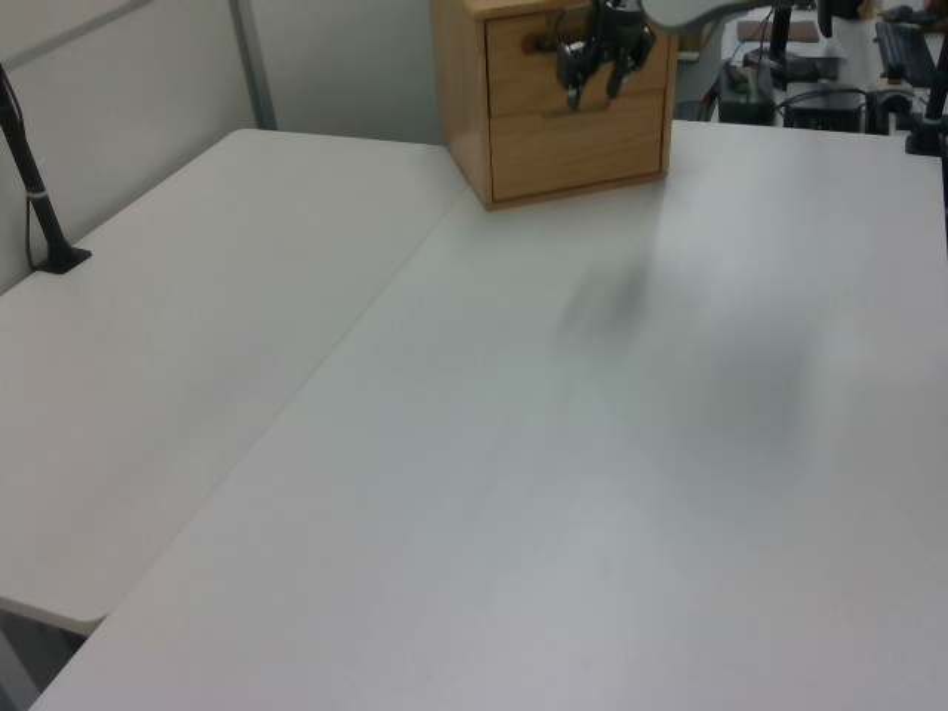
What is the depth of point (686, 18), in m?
0.981
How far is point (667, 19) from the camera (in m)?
0.990
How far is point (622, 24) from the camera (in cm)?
114.0
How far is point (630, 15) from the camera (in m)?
1.135
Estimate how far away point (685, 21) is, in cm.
98.5
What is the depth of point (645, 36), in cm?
122.4
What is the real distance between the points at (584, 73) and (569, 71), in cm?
3.0
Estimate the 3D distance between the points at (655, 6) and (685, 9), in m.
0.033
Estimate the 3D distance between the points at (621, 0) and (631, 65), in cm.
16.4
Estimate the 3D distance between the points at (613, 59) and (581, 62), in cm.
4.4
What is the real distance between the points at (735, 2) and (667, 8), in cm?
7.1
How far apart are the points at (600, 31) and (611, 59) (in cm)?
7.0
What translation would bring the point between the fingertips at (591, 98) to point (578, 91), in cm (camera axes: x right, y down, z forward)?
-2.4, 0.2, -4.4
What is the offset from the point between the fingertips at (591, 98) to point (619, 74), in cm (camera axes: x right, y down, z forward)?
3.6, -2.6, -2.7
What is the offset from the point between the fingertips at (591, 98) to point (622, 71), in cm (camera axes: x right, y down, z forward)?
3.8, -2.6, -3.8
